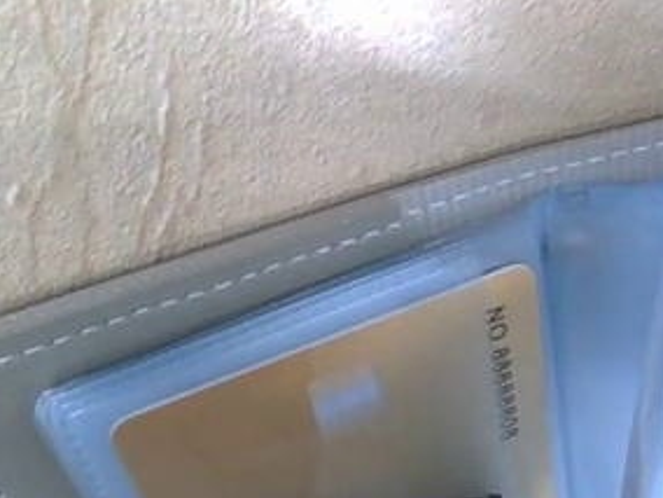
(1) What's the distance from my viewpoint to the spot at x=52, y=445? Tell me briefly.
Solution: It's about 124 millimeters away.
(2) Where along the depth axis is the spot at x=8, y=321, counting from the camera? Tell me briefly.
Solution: 122 millimeters, roughly.
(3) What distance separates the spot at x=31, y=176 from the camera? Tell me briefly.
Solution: It's roughly 115 millimeters from the lens.
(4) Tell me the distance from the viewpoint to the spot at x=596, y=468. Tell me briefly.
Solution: It's about 151 millimeters away.
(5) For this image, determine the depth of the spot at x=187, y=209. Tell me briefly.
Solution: Around 121 millimeters.
